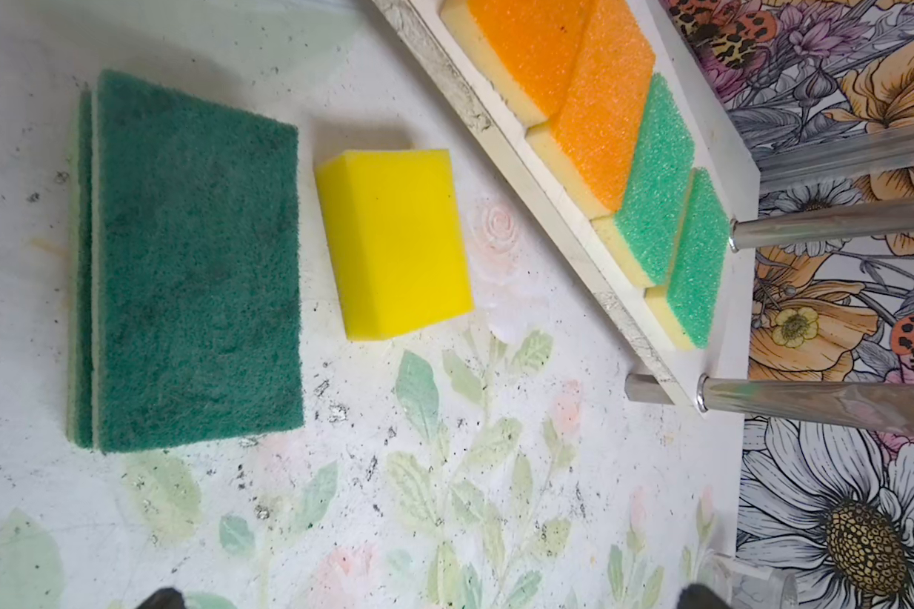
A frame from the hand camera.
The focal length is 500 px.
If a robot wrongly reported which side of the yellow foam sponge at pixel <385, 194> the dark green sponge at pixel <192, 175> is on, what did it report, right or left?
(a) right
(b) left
(a)
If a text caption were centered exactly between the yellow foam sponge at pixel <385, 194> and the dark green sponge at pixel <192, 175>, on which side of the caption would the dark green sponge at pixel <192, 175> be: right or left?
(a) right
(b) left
(b)
